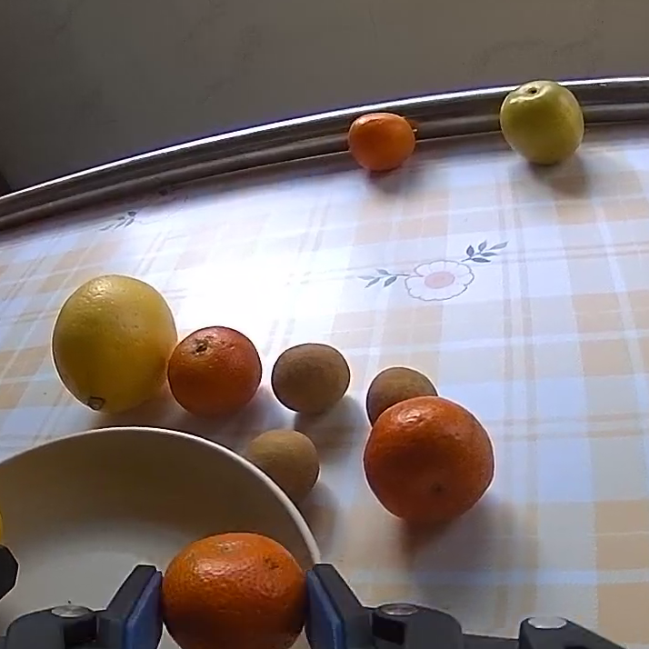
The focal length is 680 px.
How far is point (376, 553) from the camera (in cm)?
20.7
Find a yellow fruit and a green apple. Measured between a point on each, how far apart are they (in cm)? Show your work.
Yellow fruit: pixel (114, 333), depth ≈ 27.0 cm
Green apple: pixel (539, 114), depth ≈ 30.4 cm
Difference across the image ≈ 24.2 cm
Depth difference = 30.4 − 27.0 = 3.4 cm
Straight-line distance = √(difference across the image² + depth difference²) = √(24.2² + 3.4²) = 24.4 cm
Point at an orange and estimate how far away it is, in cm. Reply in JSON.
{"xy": [235, 586], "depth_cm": 12.5}
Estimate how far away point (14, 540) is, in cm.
25.7
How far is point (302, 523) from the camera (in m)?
0.191
